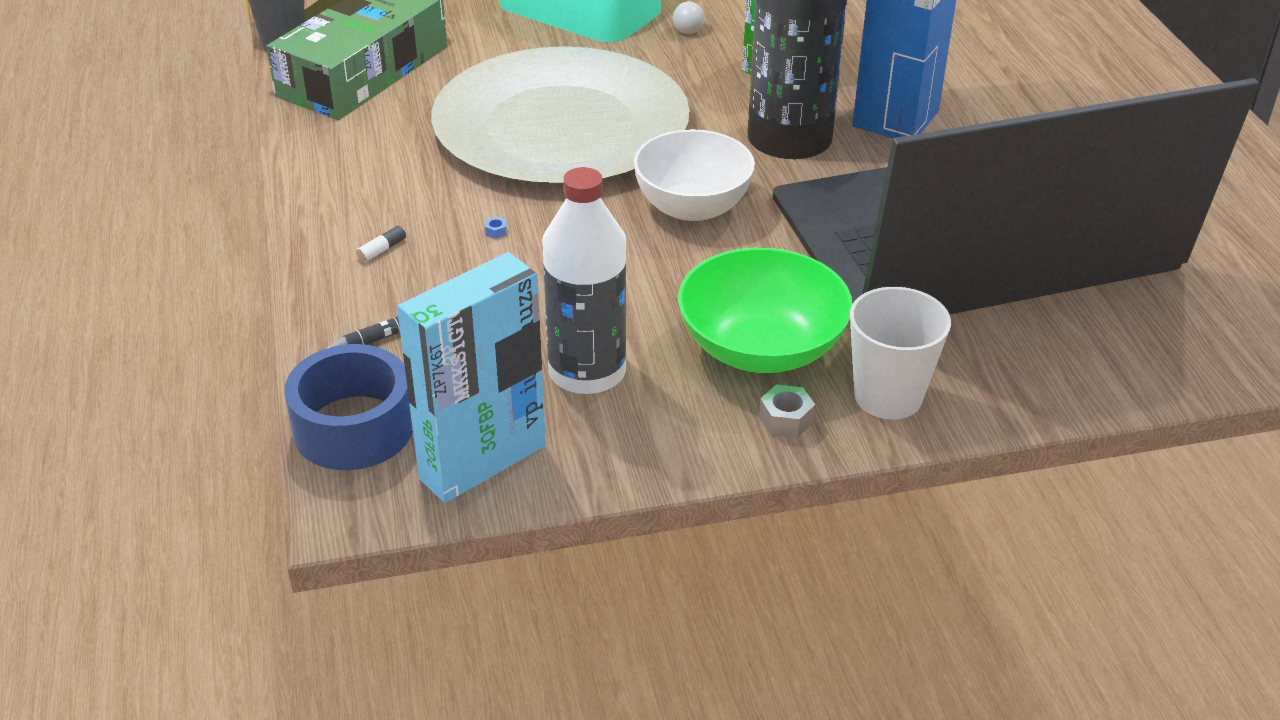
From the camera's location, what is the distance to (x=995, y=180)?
1.222 metres

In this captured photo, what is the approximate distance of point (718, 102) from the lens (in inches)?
63.09

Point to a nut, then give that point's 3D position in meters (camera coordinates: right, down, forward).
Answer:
[495,227], at (-0.136, -0.125, 1.410)

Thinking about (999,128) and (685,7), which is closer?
(999,128)

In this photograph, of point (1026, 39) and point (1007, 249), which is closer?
point (1007, 249)

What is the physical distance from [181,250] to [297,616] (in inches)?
36.14

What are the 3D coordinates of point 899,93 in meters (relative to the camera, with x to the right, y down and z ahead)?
(0.262, -0.269, 1.515)

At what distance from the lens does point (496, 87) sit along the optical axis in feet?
5.266

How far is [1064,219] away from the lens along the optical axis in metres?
1.282

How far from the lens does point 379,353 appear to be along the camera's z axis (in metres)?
1.213

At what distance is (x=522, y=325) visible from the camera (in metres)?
1.106

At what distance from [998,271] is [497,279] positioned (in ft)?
1.549

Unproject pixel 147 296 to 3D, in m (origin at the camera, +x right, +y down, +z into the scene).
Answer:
(-0.858, -0.111, 2.615)

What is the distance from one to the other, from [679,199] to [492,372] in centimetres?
35.0

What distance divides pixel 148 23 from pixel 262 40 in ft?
6.120

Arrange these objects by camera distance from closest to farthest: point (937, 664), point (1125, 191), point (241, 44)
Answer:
1. point (1125, 191)
2. point (937, 664)
3. point (241, 44)

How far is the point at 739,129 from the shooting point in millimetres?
1562

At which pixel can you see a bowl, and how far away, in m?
(693, 173), 1.478 m

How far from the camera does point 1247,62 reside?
2.634 m
